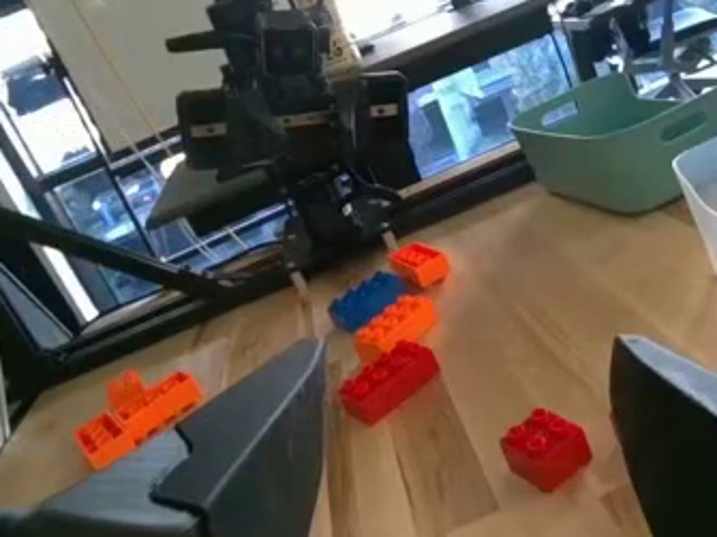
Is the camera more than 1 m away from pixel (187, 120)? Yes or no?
no
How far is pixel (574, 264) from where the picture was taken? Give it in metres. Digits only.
0.532
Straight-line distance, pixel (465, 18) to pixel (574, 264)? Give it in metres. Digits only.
0.805
